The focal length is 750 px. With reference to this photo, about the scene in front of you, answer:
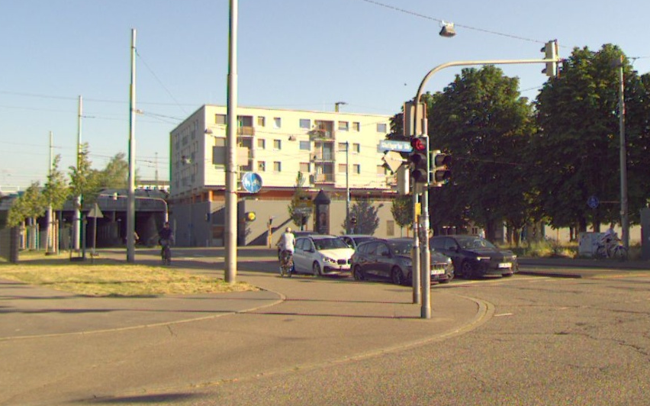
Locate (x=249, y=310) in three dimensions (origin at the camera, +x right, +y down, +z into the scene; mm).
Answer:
(-1316, 1842, 13636)

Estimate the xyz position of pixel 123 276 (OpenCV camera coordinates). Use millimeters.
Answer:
(-5583, 1977, 21613)

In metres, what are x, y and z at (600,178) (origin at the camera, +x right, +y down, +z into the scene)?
(18.78, -1.63, 49.67)

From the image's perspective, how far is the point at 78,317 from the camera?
42.0ft

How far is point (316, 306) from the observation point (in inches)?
556

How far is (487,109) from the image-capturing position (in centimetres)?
5376

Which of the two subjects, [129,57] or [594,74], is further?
[594,74]

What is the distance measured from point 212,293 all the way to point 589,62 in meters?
38.7

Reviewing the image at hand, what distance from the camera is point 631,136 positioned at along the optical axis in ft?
160

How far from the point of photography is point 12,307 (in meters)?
14.6

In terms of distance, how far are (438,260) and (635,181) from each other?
31.3 meters

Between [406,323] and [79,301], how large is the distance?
22.4 feet

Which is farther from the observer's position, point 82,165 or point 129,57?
point 82,165

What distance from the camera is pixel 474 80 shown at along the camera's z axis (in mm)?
53976

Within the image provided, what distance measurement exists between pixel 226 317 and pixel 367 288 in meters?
5.56

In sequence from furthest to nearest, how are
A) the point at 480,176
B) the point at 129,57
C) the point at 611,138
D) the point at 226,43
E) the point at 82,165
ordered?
the point at 480,176, the point at 611,138, the point at 82,165, the point at 129,57, the point at 226,43

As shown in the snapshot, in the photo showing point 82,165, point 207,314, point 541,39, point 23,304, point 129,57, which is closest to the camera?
point 207,314

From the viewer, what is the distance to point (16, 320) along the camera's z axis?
41.5 feet

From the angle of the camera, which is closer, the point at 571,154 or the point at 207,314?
the point at 207,314

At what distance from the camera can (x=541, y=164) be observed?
6155 cm

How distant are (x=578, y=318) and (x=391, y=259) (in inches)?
444

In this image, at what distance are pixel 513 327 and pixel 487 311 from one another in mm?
2327

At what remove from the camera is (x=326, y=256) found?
28.3 meters
